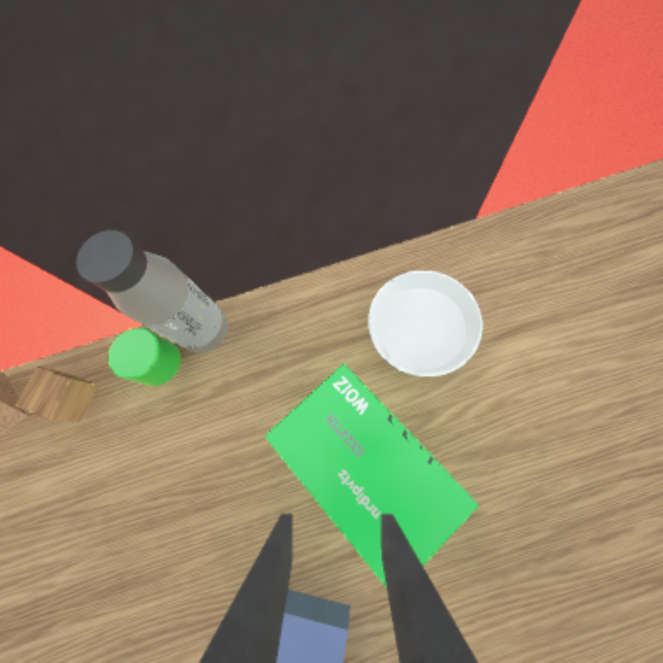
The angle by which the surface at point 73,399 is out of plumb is 0°.
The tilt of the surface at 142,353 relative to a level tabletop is 0°.
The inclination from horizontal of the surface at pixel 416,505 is 0°.
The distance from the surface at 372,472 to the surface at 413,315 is 159 mm.
